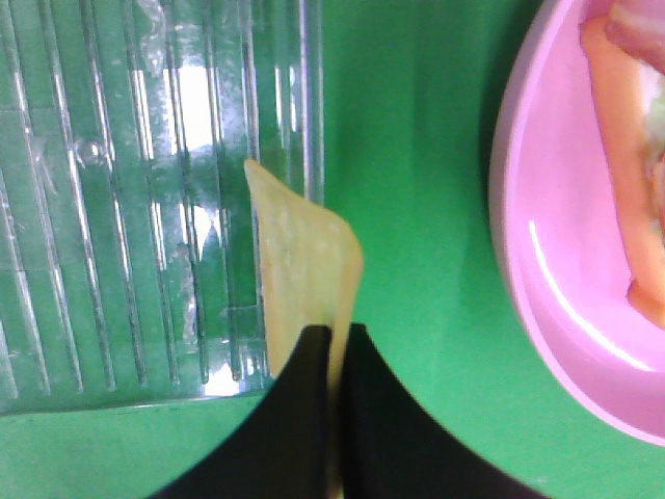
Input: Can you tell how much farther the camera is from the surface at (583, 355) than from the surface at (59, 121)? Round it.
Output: 0.03 m
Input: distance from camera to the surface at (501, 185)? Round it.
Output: 0.15 m
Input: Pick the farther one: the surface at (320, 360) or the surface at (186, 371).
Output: the surface at (186, 371)
